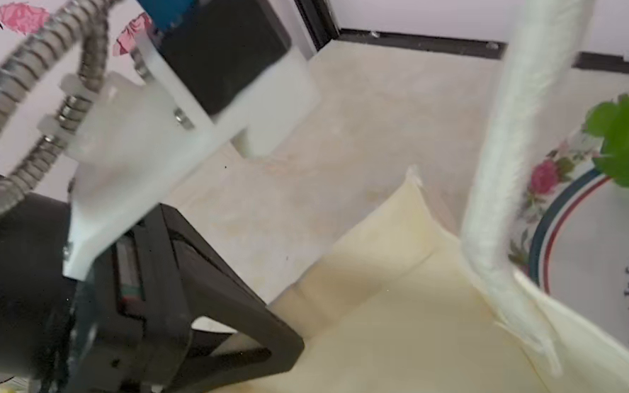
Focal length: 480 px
(1) Tell me how far into the scene the surface at <248, 346> sits, measured from the camera. Tell me briefly.
Solution: Depth: 201 millimetres.
(2) Tell me how far into the scene the surface at <28, 338> sits, measured from the camera. Tell me briefly.
Solution: Depth: 129 millimetres.
(3) Tell me how far into the scene the surface at <605, 280> sits, measured from the camera. Tell me briefly.
Solution: Depth: 332 millimetres.
(4) Tell me how far into the scene the surface at <6, 344> sits, measured from the camera. Tell me briefly.
Solution: Depth: 126 millimetres.
(5) Tell me how far into the scene the surface at <123, 289> sits, measured from the camera. Tell me briefly.
Solution: Depth: 125 millimetres.
(6) Tell me how far into the scene the surface at <315, 377> sits, measured from the camera. Tell me briefly.
Solution: Depth: 230 millimetres.
